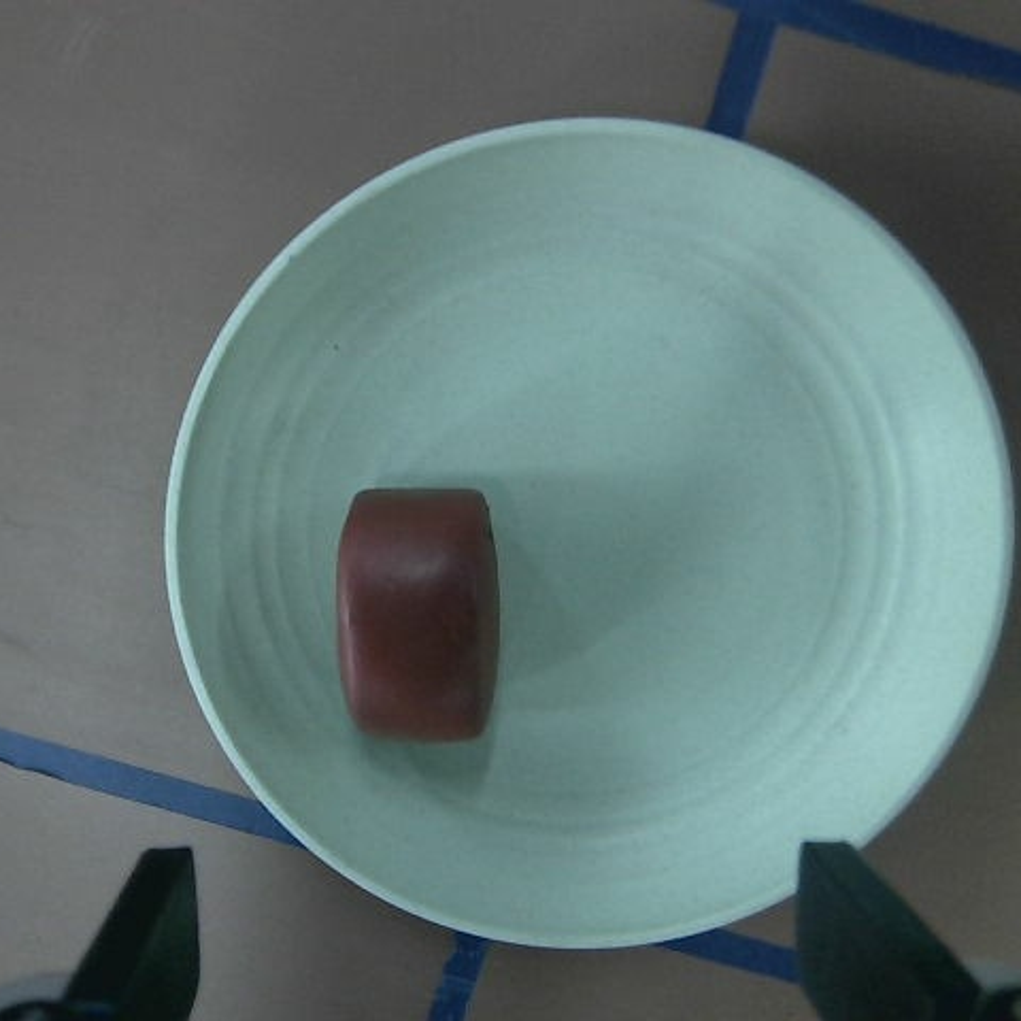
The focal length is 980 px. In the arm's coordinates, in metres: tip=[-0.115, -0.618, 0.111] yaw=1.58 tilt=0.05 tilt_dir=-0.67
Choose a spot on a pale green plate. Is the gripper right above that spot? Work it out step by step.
Pale green plate: pixel (713, 405)
Spot straight below the gripper: (476, 717)
Gap right in the picture ≈ 0.061 m
Gap up in the picture ≈ 0.071 m
Picture right, in the arm's axes = (cos(yaw), sin(yaw)) = (cos(1.58), sin(1.58)) = (-0.009, 1.000)
Picture up, in the arm's axes = (-sin(yaw), cos(yaw)) = (-1.000, -0.009)
Move = gap right * picture right + gap up * picture up = 0.061 * (-0.009, 1.000) + 0.071 * (-1.000, -0.009) = (-0.072, 0.060) m
New position = tip + move = (-0.115, -0.618) + (-0.072, 0.060) = (-0.187, -0.558) m
Length of the move = sqrt((-0.072)^2 + 0.060^2) = 0.094 m
Lined up (within 0.02 m)? 0.094 >= 0.02, so no
